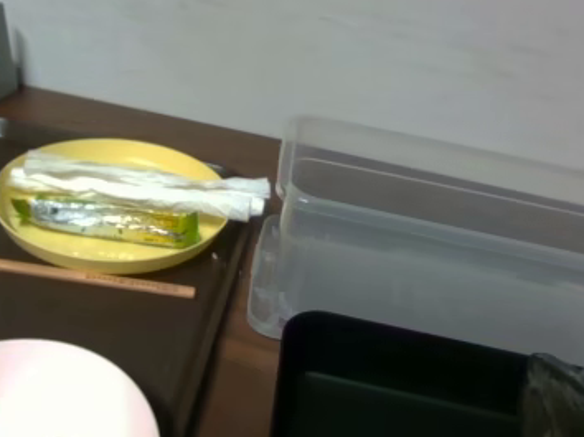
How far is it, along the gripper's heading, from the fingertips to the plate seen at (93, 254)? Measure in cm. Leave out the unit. 25.6
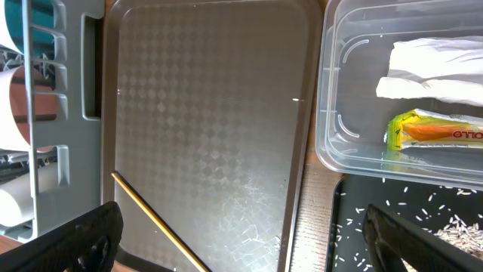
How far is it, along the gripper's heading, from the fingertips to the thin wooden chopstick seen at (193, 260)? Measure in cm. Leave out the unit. 17.2
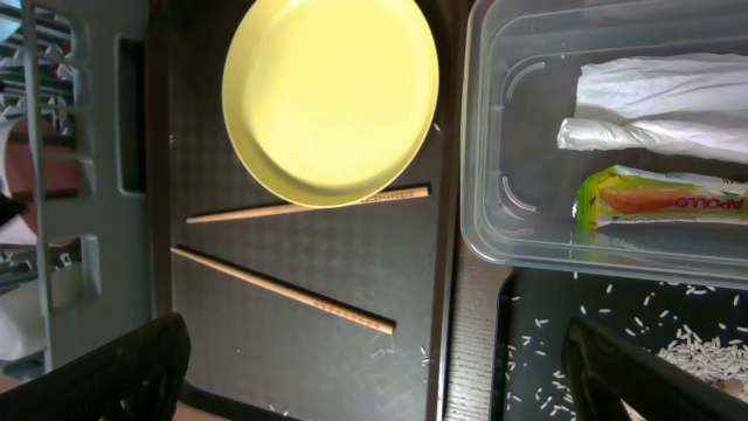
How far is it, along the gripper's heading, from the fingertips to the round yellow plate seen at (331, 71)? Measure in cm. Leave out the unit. 25.4
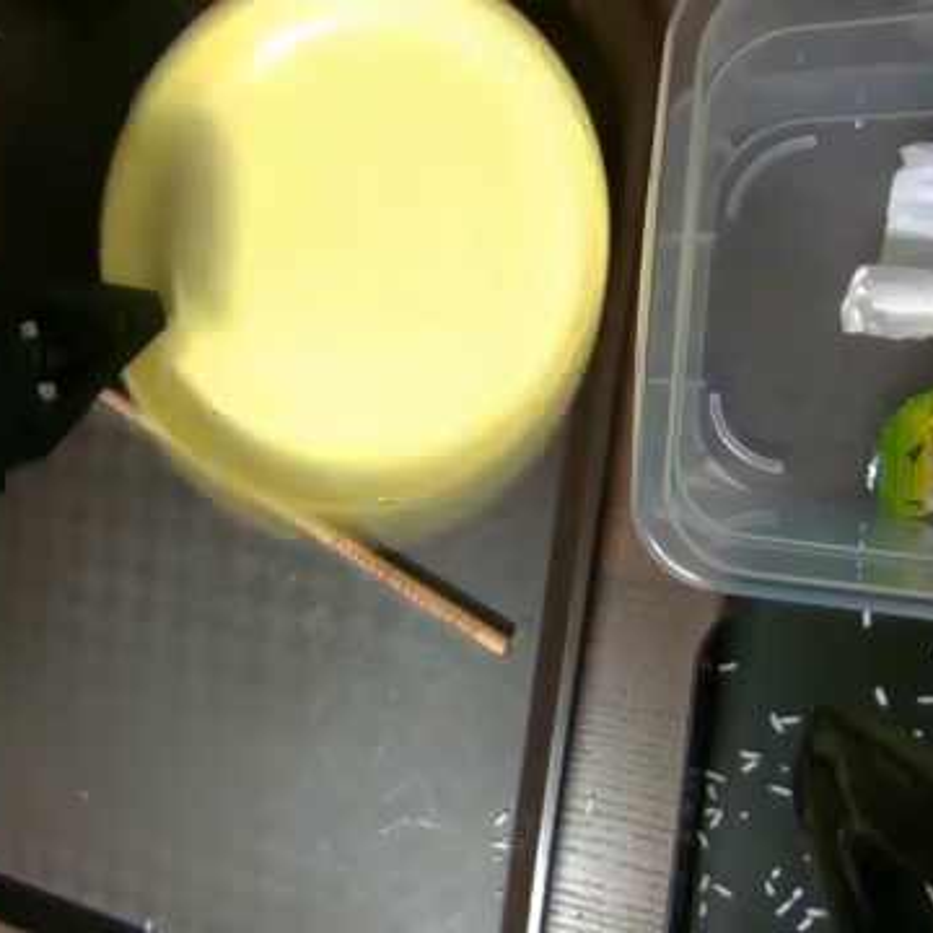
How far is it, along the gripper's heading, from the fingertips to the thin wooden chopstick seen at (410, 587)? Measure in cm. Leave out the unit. 19.0
